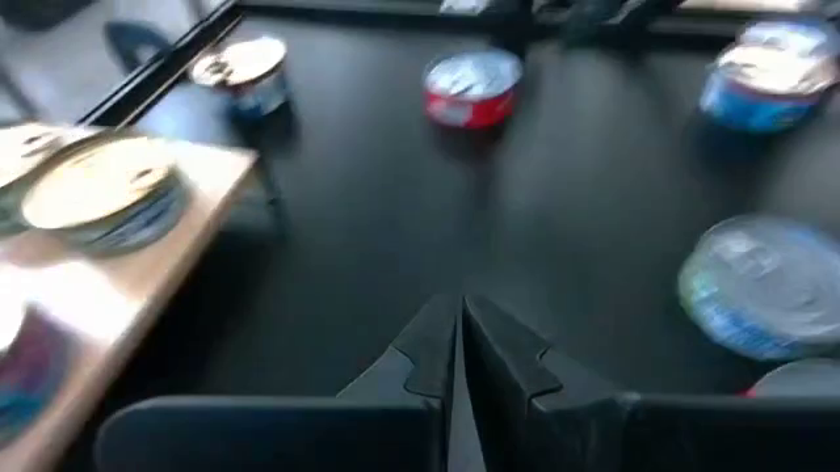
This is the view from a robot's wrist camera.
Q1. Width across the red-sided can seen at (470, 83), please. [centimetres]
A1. I'd put it at 8 centimetres.

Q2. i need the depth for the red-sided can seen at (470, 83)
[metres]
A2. It's roughly 0.39 metres from the lens.

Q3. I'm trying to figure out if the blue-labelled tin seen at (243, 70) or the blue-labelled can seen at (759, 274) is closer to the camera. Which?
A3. I'd say the blue-labelled can.

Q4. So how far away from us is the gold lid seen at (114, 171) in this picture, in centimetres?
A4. It's roughly 26 centimetres from the lens.

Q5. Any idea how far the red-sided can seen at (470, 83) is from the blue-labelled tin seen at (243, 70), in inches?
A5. 8 inches

